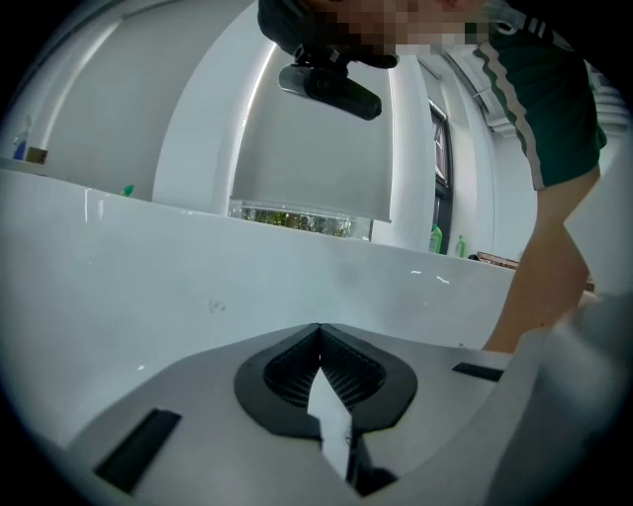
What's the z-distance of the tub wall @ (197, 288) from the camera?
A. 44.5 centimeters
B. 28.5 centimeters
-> B
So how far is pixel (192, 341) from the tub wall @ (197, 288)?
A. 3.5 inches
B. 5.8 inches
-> B
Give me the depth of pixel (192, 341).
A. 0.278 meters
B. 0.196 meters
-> A
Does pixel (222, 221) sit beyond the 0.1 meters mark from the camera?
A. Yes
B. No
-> A
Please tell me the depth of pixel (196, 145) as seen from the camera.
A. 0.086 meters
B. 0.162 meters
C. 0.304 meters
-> C
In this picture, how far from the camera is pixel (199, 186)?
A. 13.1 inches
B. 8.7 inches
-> A
